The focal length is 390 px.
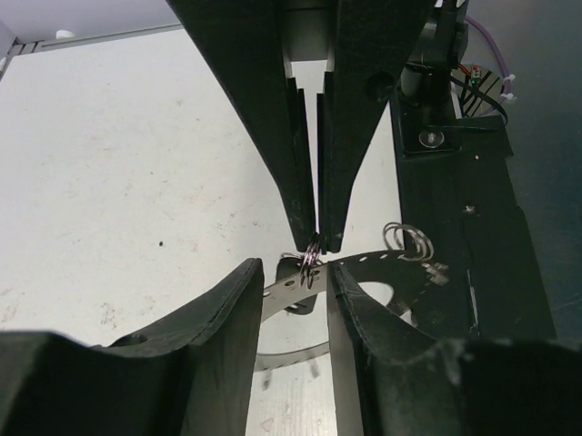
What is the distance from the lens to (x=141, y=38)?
28.75 inches

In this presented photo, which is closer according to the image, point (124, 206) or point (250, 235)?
point (250, 235)

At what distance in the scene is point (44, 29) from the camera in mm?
826

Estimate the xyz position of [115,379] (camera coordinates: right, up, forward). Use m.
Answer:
(-0.020, -0.019, 0.045)

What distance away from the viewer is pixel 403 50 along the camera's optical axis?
9.5 centimetres

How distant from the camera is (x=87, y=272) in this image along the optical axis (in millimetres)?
513

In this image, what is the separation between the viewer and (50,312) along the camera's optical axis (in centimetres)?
49.7

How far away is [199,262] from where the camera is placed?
48.5cm

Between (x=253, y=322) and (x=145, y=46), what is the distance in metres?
0.727

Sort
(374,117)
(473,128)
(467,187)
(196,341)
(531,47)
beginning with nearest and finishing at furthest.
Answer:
(196,341), (374,117), (467,187), (473,128), (531,47)

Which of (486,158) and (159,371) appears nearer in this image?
(159,371)

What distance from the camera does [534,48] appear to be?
1.742 ft

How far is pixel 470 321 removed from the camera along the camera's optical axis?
0.383 metres

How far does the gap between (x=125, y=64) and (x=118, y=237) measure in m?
0.351

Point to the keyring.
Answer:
[379, 260]

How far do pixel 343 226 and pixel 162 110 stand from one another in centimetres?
55.4

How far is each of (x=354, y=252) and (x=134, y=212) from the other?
305 millimetres

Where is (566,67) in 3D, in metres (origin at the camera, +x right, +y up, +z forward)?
(0.366, 0.200, 0.504)
